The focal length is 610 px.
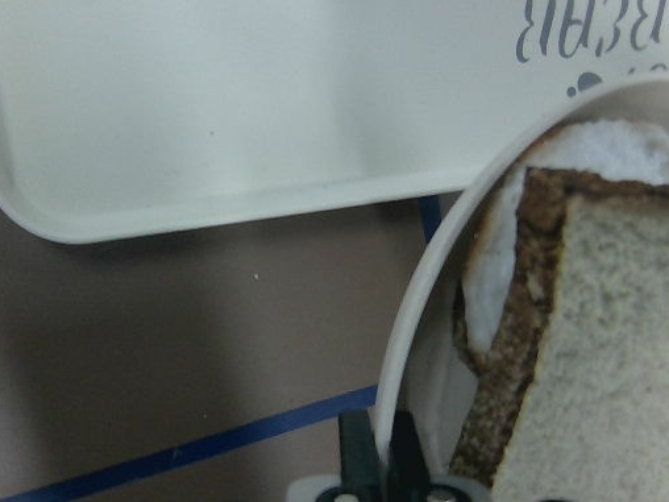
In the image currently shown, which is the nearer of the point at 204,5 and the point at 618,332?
the point at 618,332

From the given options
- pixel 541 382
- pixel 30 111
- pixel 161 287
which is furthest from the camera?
pixel 161 287

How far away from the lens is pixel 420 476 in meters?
0.13

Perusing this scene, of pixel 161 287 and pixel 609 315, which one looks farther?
pixel 161 287

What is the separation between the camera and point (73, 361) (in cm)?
26.1

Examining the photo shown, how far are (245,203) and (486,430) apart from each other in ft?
0.48

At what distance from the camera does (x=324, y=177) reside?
0.27m

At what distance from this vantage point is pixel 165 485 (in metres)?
0.28

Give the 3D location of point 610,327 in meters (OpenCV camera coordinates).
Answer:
(0.072, 0.020, 0.161)

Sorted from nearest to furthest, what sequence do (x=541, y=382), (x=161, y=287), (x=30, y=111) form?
(x=541, y=382) < (x=30, y=111) < (x=161, y=287)

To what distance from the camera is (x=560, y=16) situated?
28.7 centimetres

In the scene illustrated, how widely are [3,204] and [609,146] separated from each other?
0.705 ft

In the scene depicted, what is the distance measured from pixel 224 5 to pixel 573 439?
0.21 meters

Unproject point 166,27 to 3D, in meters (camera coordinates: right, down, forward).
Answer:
(-0.069, -0.092, 0.247)

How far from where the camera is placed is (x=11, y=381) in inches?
10.09

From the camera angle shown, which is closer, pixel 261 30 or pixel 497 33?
pixel 261 30

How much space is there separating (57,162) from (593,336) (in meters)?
0.21

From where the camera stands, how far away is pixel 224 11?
0.25m

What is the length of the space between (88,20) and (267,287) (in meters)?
0.13

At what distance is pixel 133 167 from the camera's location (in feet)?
0.83

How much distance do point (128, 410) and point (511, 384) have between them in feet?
0.59

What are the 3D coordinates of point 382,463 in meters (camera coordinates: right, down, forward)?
(0.011, 0.047, 0.137)

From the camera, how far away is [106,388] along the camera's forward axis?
0.27 metres
